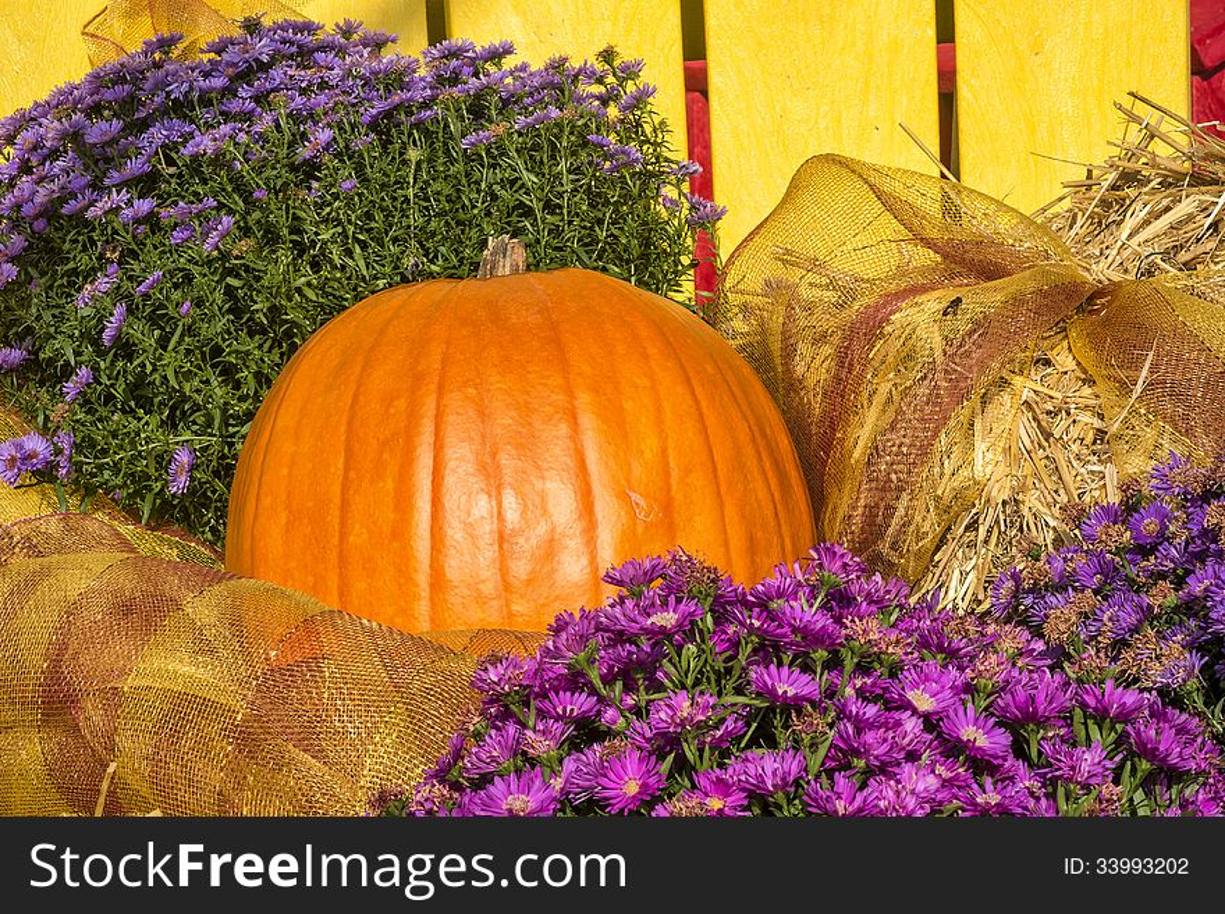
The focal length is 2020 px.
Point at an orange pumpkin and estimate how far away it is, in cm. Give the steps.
Position in the image: (510, 455)
Endpoints: (234, 480), (785, 430)
Size in the image = √((785 - 234)² + (480 - 430)²) = 553 px
True size ≈ 36.4 cm
Depth = focal length · true size / size in the image = 2020 · 36.4 / 553 = 133.0 cm
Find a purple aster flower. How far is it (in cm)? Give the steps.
Position in the image: (514, 796)
Endpoints: (464, 804), (556, 792)
Size in the image = √((556 - 464)² + (804 - 792)²) = 93 px
True size ≈ 4.3 cm
Depth = focal length · true size / size in the image = 2020 · 4.3 / 93 = 93.4 cm
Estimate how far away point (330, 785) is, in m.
1.080
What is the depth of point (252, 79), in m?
1.565
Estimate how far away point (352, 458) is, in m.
1.329
